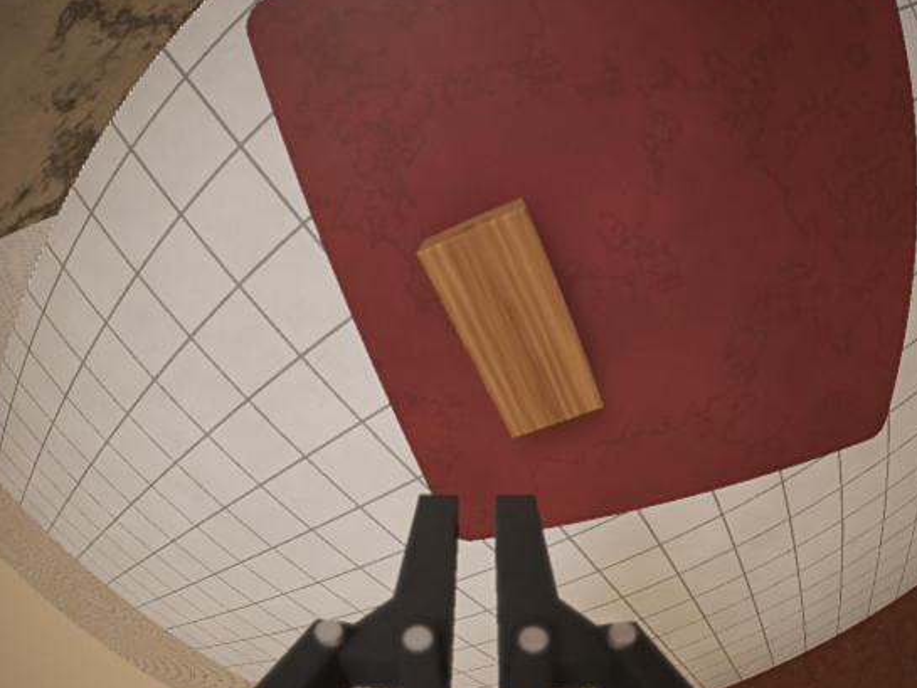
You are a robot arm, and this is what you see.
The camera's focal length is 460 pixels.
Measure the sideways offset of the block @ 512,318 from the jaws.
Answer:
right: 1.4 cm
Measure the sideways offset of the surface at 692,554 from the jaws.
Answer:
right: 16.9 cm
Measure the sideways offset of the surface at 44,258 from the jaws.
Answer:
left: 28.7 cm
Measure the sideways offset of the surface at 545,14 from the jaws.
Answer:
right: 2.8 cm
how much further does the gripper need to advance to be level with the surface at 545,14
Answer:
12.3 cm
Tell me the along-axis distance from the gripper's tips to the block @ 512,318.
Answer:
10.4 cm
